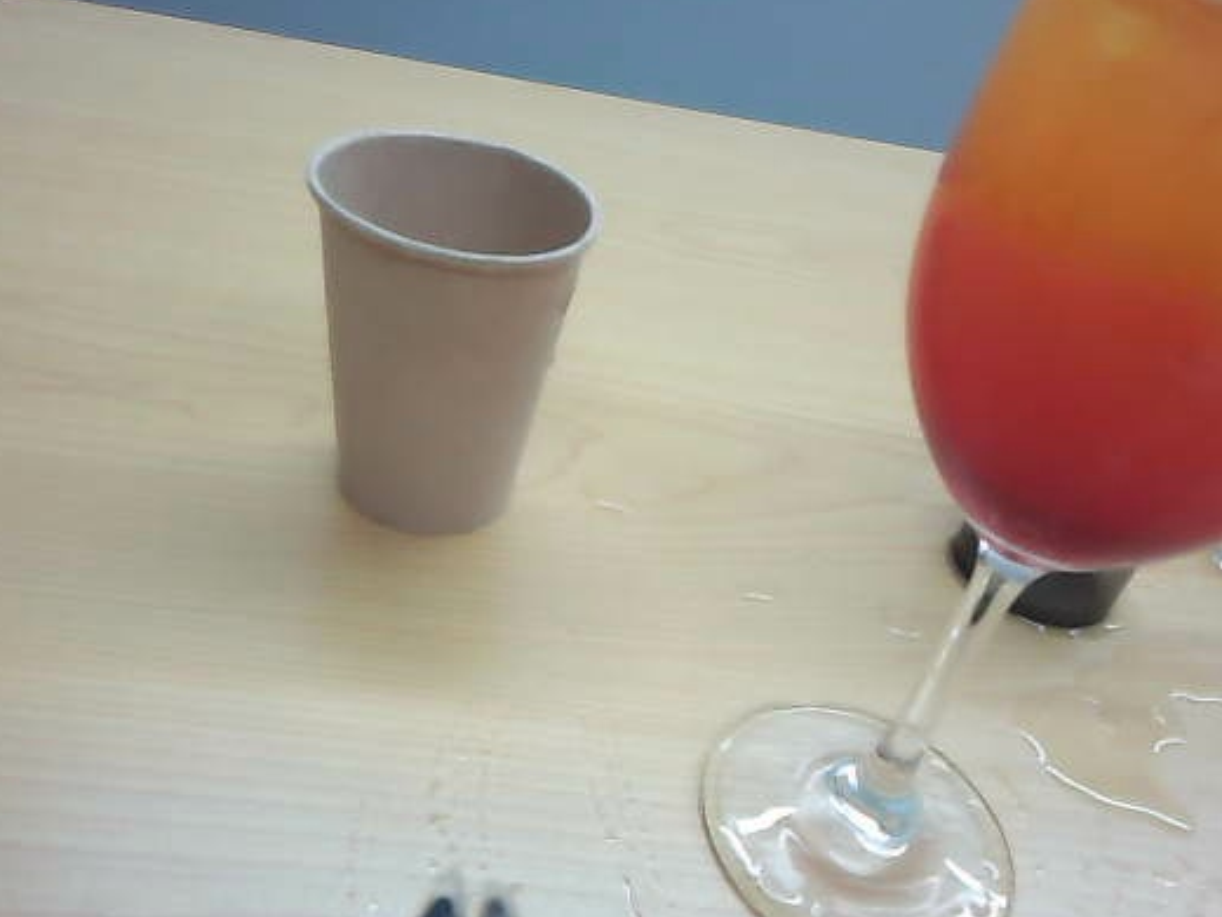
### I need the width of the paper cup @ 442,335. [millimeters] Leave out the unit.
61

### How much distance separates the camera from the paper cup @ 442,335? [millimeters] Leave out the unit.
259

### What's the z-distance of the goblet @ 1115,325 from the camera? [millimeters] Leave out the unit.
141

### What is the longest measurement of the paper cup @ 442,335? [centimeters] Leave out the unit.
11.1

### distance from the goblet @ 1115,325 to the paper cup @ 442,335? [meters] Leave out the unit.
0.157

